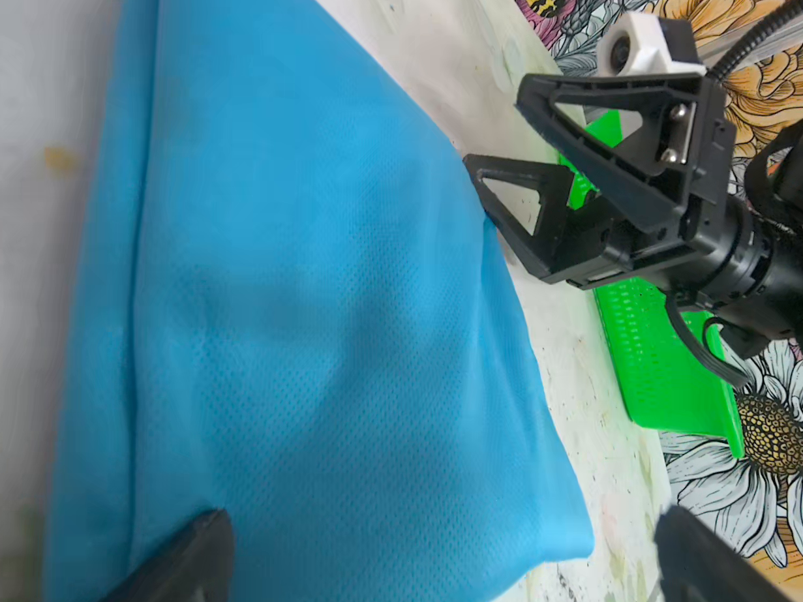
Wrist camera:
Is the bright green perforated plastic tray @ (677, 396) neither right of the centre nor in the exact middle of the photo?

No.

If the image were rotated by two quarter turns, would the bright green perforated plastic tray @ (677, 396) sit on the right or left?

Left.

